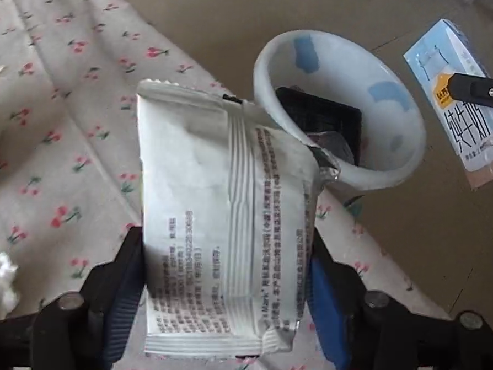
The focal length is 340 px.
far object the bin vs the tablecloth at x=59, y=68	The bin
the wrapper grasp width	0.052 m
depth at the wrapper	0.096 m
